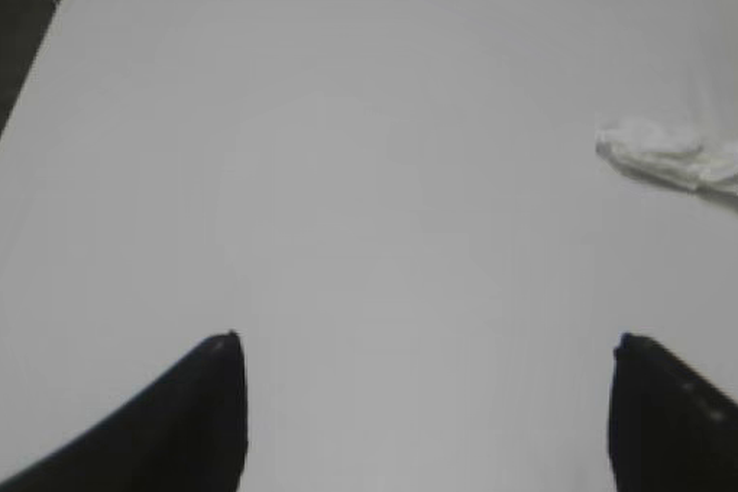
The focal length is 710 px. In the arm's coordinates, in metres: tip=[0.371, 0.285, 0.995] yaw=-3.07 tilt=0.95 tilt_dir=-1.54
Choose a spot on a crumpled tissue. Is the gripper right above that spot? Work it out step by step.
Crumpled tissue: at (692, 154)
Going straight down, the gripper lands: below the picture
Offset right in the picture ≈ 0.171 m
Offset up in the picture ≈ 0.218 m
Picture right, in the arm's axes = (cos(yaw), sin(yaw)) = (cos(-3.07), sin(-3.07)) = (-0.997, -0.072)
Picture up, in the arm's axes = (-sin(yaw), cos(yaw)) = (0.072, -0.997)
Move = offset right × picture right + offset up × picture up = 0.171 × (-0.997, -0.072) + 0.218 × (0.072, -0.997) = (-0.155, -0.230) m
Target = tip + move = (0.371, 0.285) + (-0.155, -0.230) = (0.216, 0.055) m
Length of the move = √((-0.155)² + (-0.230)²) = 0.277 m
Lined up (within 0.02 m)? 0.277 ≥ 0.02, so no
